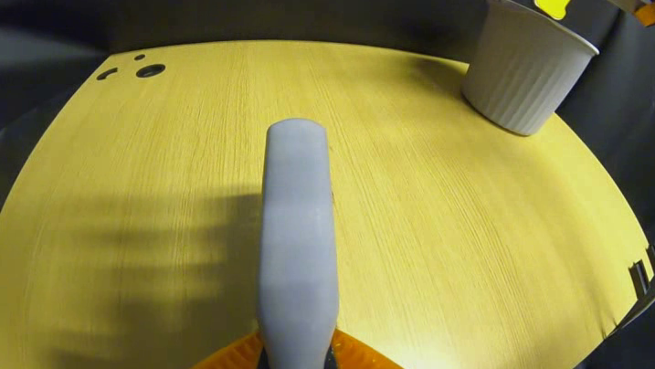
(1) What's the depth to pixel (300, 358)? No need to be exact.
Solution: About 9 cm
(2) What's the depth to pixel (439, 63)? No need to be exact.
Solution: About 62 cm
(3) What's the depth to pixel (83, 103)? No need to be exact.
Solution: About 33 cm
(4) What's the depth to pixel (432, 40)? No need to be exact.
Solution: About 58 cm
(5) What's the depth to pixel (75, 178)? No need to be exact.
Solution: About 24 cm
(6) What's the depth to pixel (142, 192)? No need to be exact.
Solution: About 25 cm
